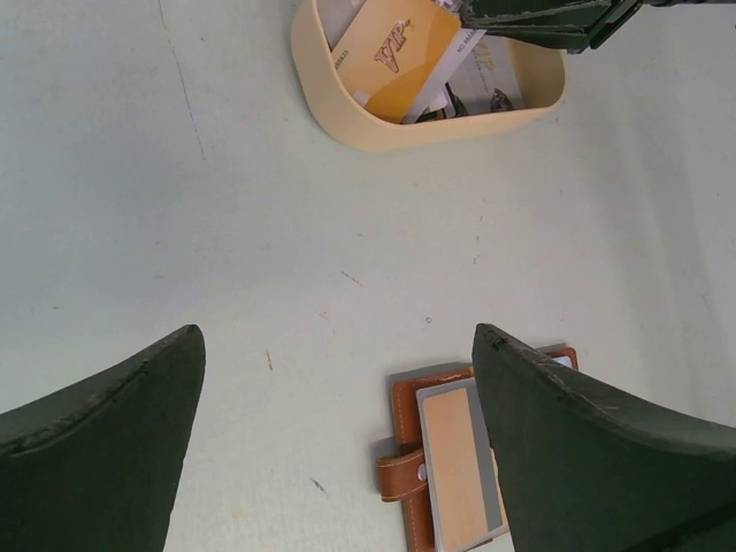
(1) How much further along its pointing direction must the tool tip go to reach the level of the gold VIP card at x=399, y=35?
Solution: Approx. 8.3 inches.
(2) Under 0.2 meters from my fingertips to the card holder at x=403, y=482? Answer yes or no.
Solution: Yes
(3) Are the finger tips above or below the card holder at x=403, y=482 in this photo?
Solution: The finger tips appear above the card holder at x=403, y=482 in the photo.
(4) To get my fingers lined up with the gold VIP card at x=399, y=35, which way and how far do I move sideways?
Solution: I'd say 1.4 inches to the right.
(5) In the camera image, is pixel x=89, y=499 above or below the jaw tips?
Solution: In the camera image, pixel x=89, y=499 is below the jaw tips.
